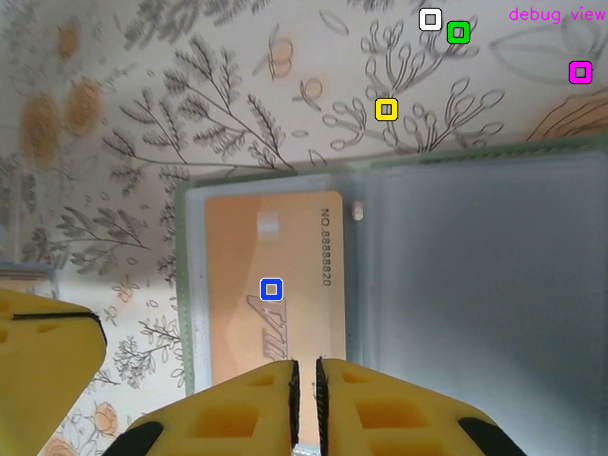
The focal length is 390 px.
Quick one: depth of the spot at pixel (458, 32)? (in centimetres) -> ~11.3 cm
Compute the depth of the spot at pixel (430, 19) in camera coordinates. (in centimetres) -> ~11.7 cm
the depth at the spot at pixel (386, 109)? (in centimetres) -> ~12.4 cm
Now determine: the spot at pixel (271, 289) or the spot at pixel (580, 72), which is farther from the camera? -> The spot at pixel (271, 289)
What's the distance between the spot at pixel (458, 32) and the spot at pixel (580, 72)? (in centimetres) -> ~3.4 cm
